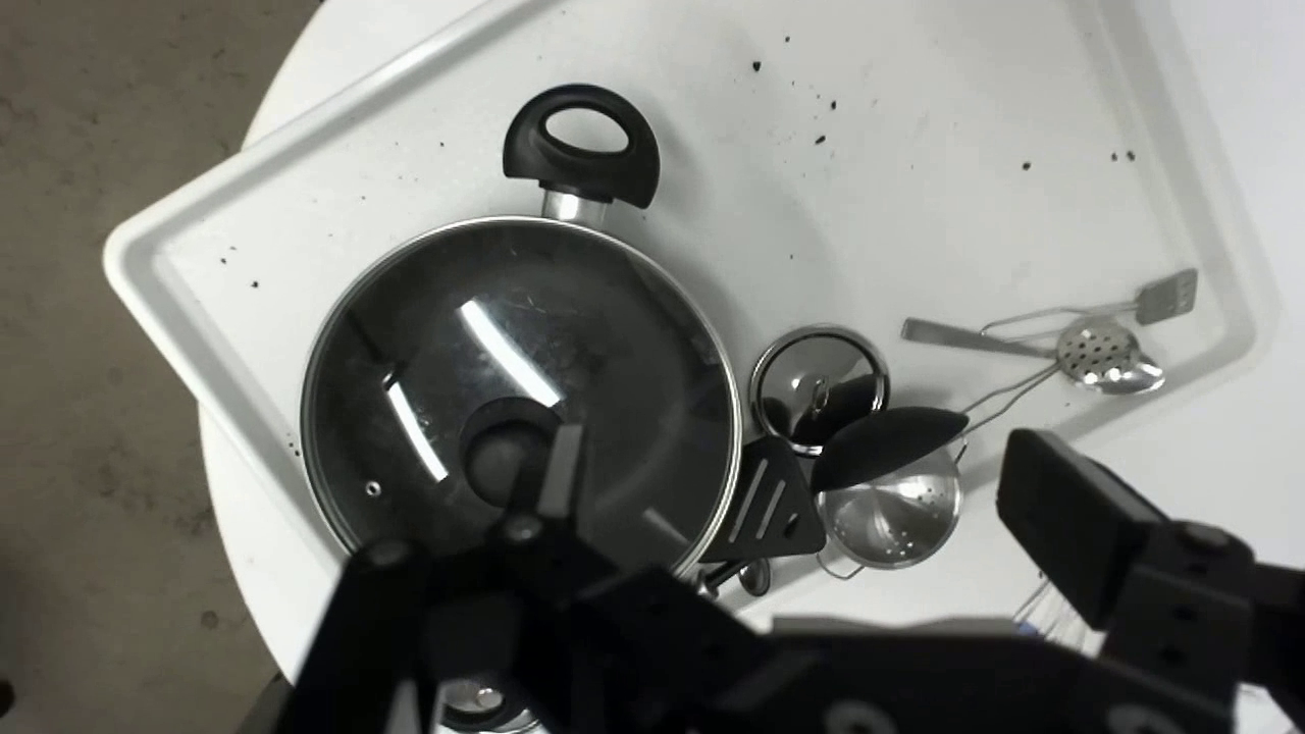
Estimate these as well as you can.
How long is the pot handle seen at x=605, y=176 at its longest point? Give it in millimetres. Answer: Roughly 80 mm at its longest.
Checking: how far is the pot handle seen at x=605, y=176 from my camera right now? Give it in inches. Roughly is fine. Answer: Roughly 16 in.
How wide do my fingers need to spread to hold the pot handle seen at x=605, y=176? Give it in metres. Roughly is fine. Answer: 0.06 m or so.
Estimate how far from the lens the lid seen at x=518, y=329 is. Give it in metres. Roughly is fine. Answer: About 0.43 m from the camera.
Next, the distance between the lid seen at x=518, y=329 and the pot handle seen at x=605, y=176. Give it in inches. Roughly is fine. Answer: approx 4 in
